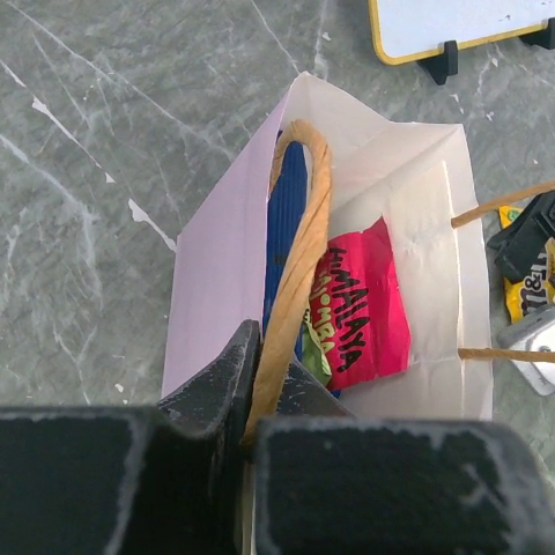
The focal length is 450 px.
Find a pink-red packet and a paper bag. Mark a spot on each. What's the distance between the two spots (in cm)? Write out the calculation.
Pink-red packet: pixel (360, 323), depth ≈ 22.1 cm
Paper bag: pixel (398, 172), depth ≈ 22.7 cm
Offset across the image ≈ 7.8 cm
Depth offset = 22.7 - 22.1 = 0.6 cm
Total distance = √(offset across the image² + depth offset²) = √(7.8² + 0.6²) = 7.8 cm
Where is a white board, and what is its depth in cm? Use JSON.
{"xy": [412, 29], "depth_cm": 42.2}
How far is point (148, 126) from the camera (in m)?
0.382
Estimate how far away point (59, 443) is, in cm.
3.5
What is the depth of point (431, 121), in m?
0.452
